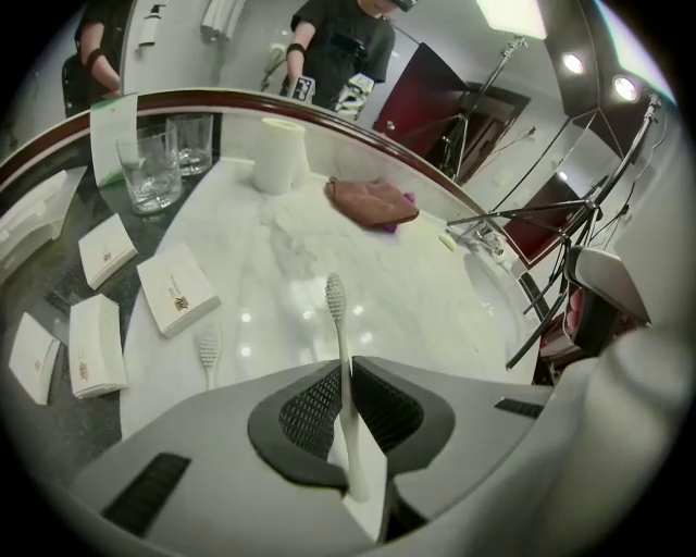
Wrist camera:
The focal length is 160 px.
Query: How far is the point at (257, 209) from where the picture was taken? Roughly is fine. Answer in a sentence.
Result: Seen from the camera, the point at (257, 209) lies at a depth of 20 centimeters.
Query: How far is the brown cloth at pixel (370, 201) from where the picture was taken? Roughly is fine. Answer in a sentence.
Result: Seen from the camera, the brown cloth at pixel (370, 201) lies at a depth of 28 centimeters.
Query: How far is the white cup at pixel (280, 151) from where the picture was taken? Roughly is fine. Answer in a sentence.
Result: Seen from the camera, the white cup at pixel (280, 151) lies at a depth of 19 centimeters.
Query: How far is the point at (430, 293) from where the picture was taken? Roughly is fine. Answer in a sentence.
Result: Seen from the camera, the point at (430, 293) lies at a depth of 25 centimeters.
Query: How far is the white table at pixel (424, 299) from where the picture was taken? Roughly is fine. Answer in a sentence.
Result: Seen from the camera, the white table at pixel (424, 299) lies at a depth of 23 centimeters.
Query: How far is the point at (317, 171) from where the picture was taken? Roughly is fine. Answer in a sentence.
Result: Seen from the camera, the point at (317, 171) lies at a depth of 33 centimeters.
